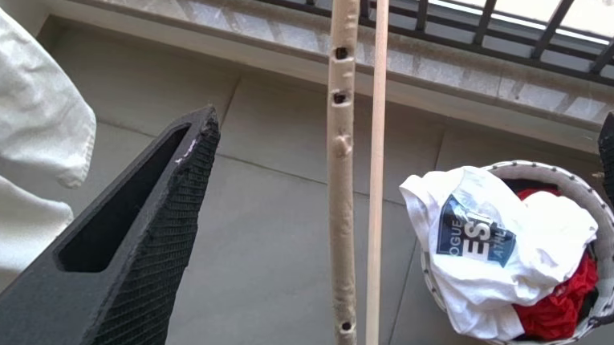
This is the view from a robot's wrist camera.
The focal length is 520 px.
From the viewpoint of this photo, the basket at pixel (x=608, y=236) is 938 mm away.
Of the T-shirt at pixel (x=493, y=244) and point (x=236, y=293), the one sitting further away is point (x=236, y=293).
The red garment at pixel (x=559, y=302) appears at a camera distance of 896 mm.
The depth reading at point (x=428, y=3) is 981 mm.
